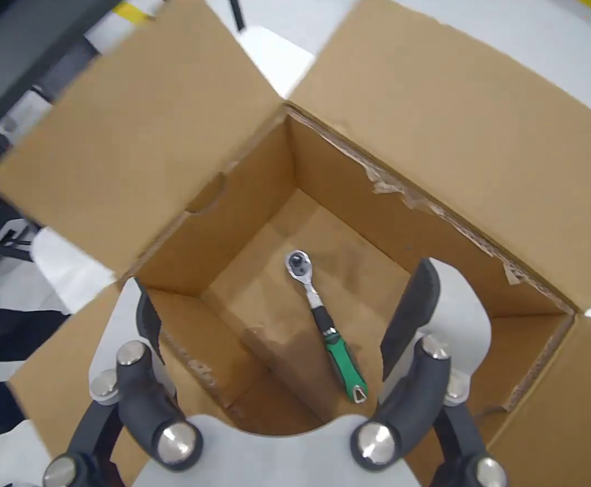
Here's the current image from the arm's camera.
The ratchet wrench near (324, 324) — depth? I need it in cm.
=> Roughly 33.1cm.
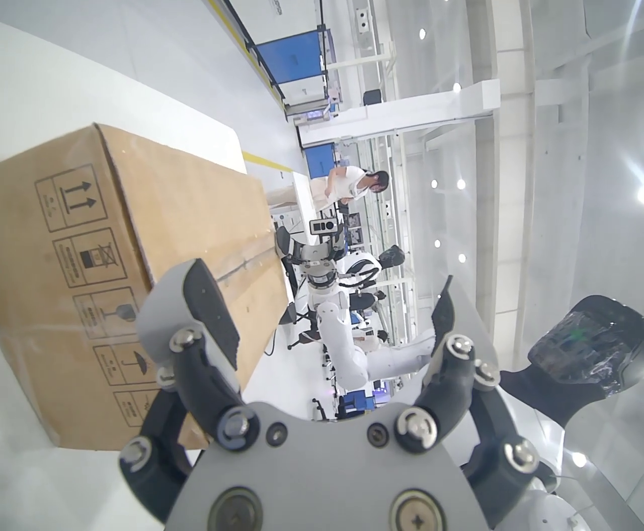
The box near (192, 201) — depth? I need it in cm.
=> Roughly 21.0cm.
